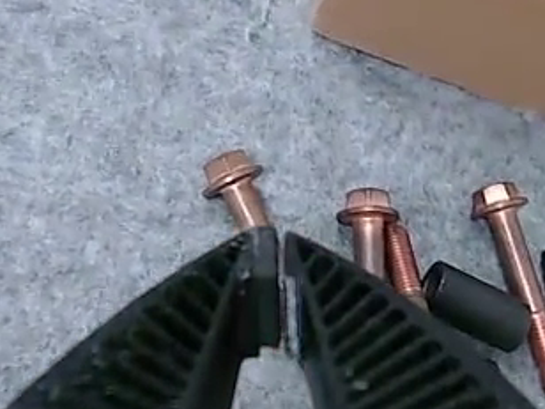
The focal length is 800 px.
Can you tell me whether pixel column 491, row 301 or pixel column 446, row 96 is closer to the camera?
Answer: pixel column 491, row 301
What's the depth of pixel column 483, row 52 in this frame, in centimeters?
Answer: 27.8 cm
At what distance from the camera does pixel column 422, row 39 appear, in centimeters?
Answer: 28.1 cm
